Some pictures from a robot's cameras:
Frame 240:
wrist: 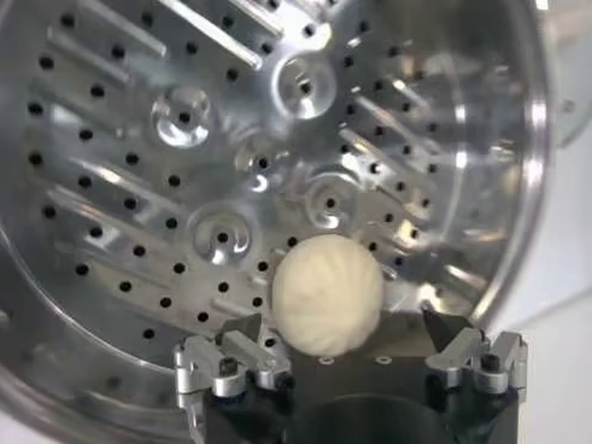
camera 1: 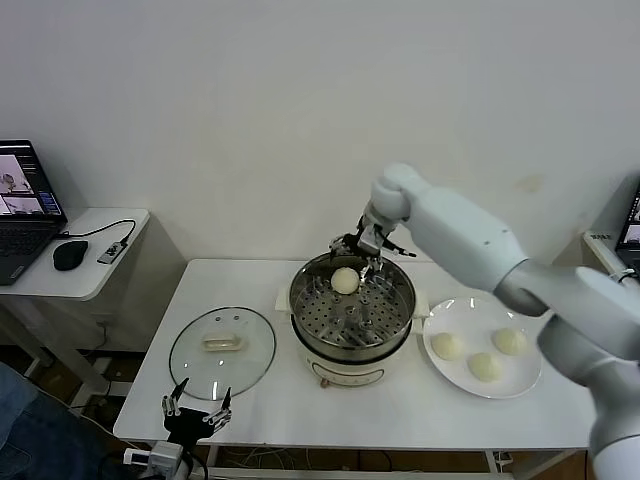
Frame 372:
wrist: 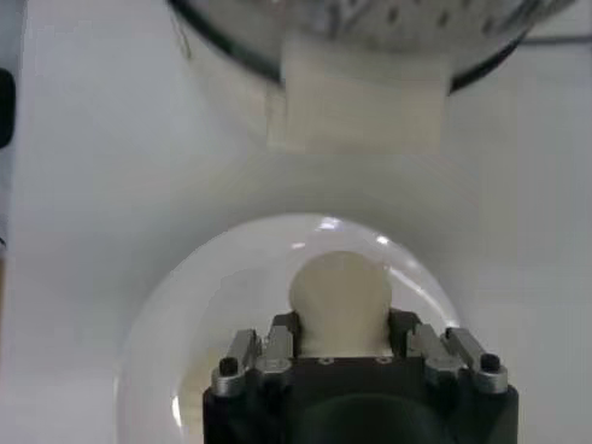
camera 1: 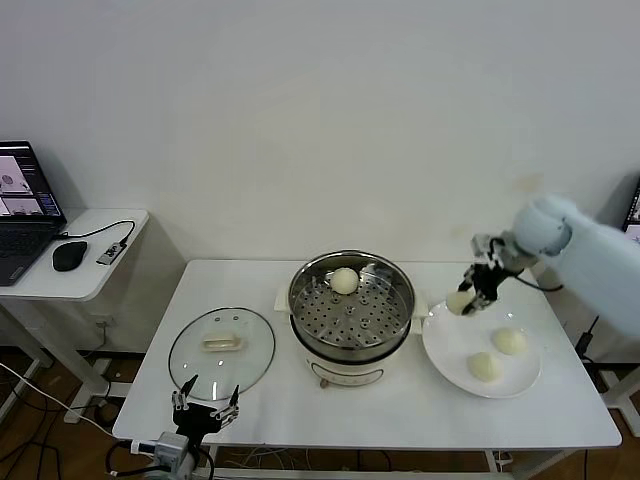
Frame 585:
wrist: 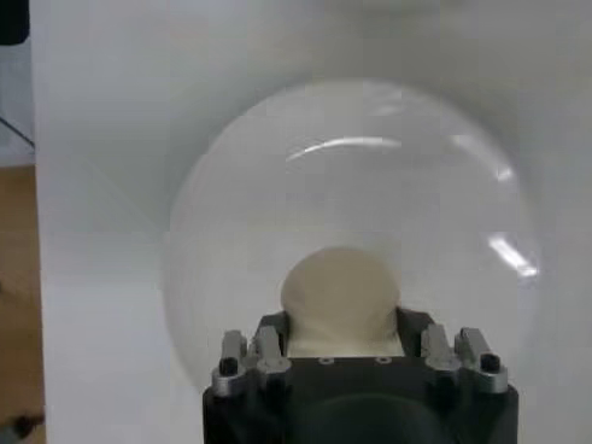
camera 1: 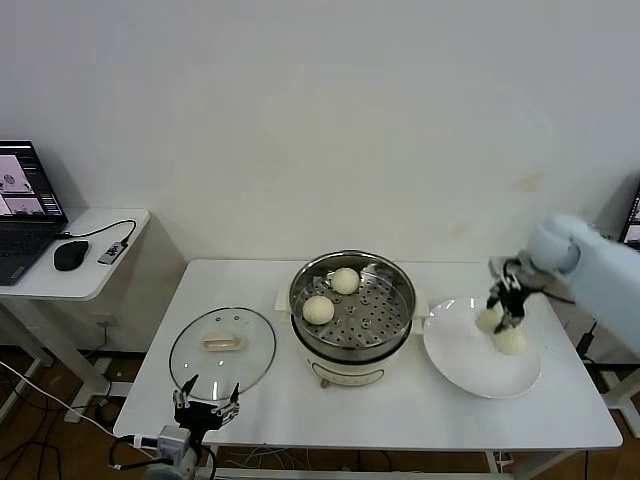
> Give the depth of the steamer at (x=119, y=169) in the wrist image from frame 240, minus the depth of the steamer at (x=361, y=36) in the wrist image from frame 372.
5.4 cm.
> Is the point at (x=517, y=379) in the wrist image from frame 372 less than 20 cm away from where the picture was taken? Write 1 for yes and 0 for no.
0
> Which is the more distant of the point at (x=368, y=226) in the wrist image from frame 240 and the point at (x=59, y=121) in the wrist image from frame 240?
The point at (x=368, y=226) in the wrist image from frame 240.
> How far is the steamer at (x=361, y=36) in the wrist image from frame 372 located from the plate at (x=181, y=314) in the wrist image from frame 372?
27.0 cm.
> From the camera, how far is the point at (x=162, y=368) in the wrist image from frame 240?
25.1 cm.
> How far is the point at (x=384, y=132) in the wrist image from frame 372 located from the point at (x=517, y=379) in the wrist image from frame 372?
33.6 cm.
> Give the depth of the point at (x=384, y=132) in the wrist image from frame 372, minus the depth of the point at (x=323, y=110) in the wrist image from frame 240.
-5.3 cm.
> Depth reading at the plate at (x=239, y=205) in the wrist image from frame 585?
31.9 cm.
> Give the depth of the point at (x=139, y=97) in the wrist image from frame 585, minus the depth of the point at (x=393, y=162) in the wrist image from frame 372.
-7.4 cm.
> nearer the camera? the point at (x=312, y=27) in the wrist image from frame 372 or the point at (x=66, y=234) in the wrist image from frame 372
The point at (x=312, y=27) in the wrist image from frame 372.
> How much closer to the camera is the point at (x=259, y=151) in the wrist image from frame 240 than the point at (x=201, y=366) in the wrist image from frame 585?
8.7 cm.
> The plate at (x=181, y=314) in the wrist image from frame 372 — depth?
34.9 cm.
